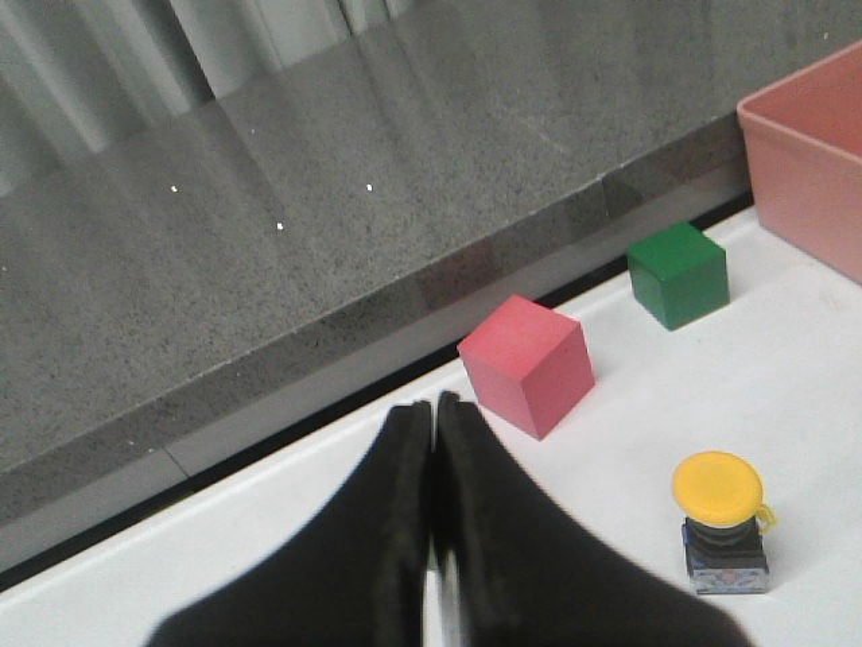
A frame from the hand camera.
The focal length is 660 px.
**Would a finger opening of 3 centimetres be too small for the green cube @ (678,268)? Format: JSON**
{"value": true}

**Which direction, right or left, gets the pink bin @ (810,201) over to the pink cube @ (525,357)? Format: JSON**
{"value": "left"}

**In the camera view, which way is the pink bin @ (810,201) from the green cube @ (678,268): left or right? Format: JSON**
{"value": "right"}

